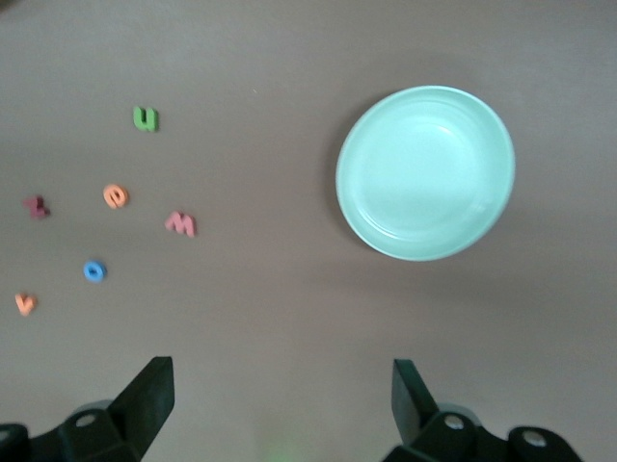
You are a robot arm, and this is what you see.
Prompt: Left/right offset of the green plate at 426,172 with respect to the end effector? Tell me briefly.
Response: Best guess: 0.150 metres to the right.

Prompt: In the camera on the hand, the green plate at 426,172 is how much up or down from the gripper center line? Answer in a sentence.
Response: Move 0.098 metres up.

Prompt: The green plate at 426,172 — how far ahead of the fingertips along the approach axis? Tell me briefly.
Response: Around 0.287 metres forward.

